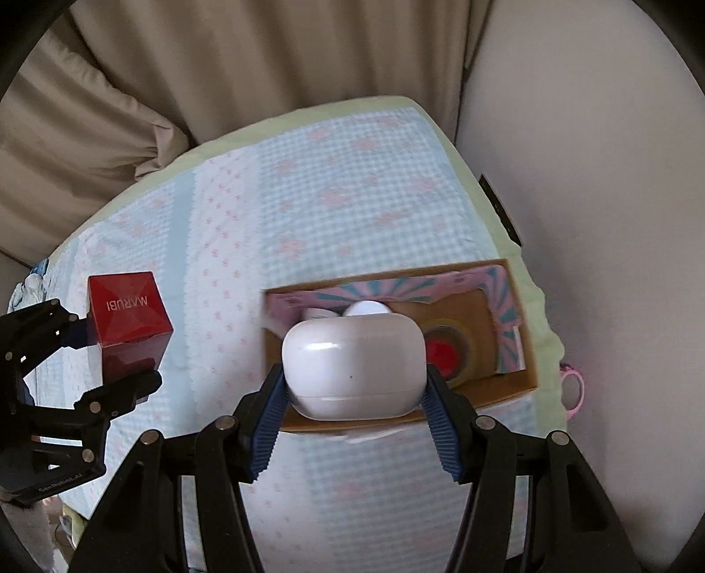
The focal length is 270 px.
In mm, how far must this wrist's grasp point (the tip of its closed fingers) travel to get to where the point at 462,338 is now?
247

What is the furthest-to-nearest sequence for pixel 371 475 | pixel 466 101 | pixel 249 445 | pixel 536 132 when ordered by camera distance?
1. pixel 466 101
2. pixel 536 132
3. pixel 371 475
4. pixel 249 445

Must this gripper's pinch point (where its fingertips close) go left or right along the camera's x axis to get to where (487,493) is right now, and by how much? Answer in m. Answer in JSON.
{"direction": "right", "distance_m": 0.029}

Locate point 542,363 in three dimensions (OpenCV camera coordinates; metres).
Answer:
(0.305, 0.101, 0.349)

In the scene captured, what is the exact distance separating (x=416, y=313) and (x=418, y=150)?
340 millimetres

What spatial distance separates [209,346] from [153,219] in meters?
0.385

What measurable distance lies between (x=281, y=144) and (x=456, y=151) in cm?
39.2

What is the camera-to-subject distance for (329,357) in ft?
0.310

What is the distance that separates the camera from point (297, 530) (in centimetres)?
30.0

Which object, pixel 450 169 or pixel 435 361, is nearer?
pixel 435 361

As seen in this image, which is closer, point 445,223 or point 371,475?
point 371,475

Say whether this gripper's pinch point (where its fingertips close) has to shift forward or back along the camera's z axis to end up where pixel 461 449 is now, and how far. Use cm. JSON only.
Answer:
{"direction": "back", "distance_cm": 6.6}

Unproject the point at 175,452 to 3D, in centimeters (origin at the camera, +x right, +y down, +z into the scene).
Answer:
(-5.4, 4.6, 5.9)

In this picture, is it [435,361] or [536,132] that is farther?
[536,132]

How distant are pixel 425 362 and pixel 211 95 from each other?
807mm

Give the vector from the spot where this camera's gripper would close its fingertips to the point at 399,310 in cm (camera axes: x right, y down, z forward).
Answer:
(6.5, -2.3, 25.5)

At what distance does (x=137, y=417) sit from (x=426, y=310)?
1.925ft

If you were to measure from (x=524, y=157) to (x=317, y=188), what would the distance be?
18.69 inches

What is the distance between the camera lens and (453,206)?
1.393 ft

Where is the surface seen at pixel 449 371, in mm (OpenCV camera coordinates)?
(124, 90, 323)

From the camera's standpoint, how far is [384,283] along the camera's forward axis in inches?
12.75

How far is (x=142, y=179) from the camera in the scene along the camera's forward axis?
58.9cm

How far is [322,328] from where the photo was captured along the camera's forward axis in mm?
98

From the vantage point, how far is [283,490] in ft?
1.073

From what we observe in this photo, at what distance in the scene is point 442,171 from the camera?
45.4 centimetres

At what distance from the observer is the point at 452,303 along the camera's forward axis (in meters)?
0.378

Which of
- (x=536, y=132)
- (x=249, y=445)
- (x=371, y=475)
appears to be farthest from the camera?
(x=536, y=132)
